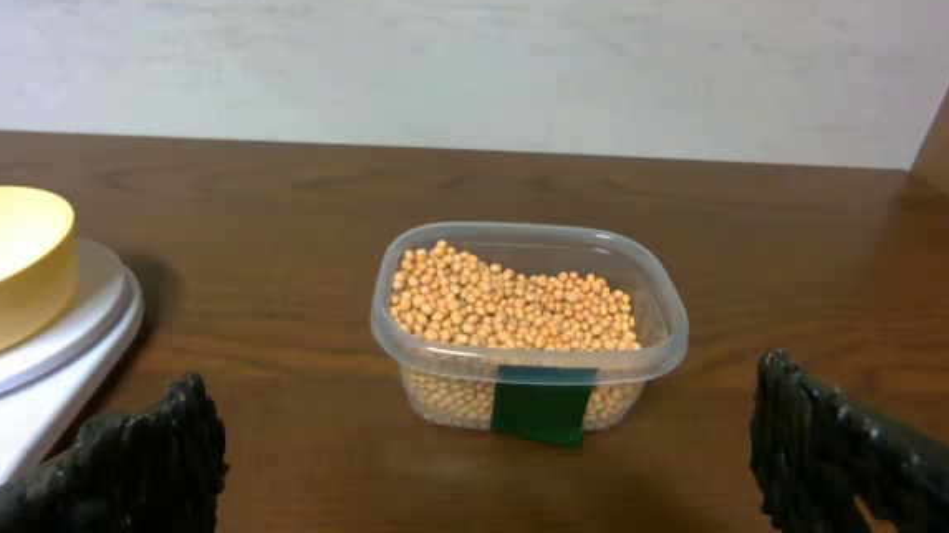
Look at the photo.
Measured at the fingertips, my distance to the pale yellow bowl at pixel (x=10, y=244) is 0.349 m.
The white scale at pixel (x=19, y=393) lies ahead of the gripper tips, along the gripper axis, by 0.135 m.
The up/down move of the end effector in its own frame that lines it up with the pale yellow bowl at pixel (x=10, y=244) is 0.065 m down.
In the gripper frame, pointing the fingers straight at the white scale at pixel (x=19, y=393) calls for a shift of 0.228 m left and 0.113 m down.
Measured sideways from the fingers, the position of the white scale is 0.228 m left.
